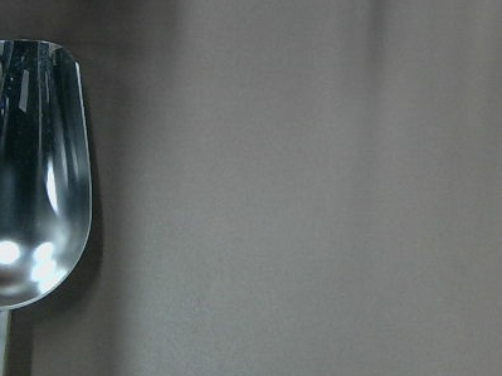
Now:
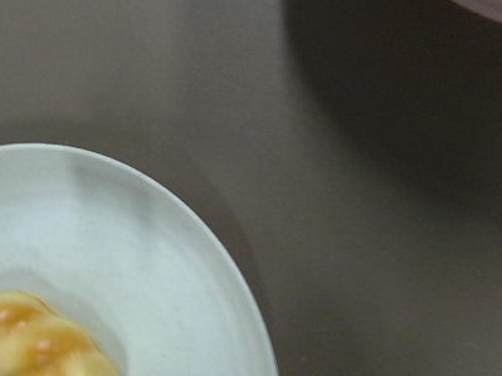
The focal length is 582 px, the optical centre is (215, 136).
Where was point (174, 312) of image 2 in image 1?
out of view
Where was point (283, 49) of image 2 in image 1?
out of view
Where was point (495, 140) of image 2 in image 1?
out of view
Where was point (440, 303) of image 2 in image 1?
out of view
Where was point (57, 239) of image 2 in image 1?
out of view
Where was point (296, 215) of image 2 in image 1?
out of view
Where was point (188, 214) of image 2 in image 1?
out of view
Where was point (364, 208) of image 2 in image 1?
out of view
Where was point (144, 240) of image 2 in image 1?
out of view
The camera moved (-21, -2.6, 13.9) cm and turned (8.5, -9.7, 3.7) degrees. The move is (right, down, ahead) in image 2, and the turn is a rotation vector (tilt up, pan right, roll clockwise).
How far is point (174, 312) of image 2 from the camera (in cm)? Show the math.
In image 1: out of view, so can't triangulate
Depth ≈ 23.3 cm
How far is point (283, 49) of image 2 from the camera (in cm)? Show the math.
In image 1: out of view, so can't triangulate
Depth ≈ 24.2 cm
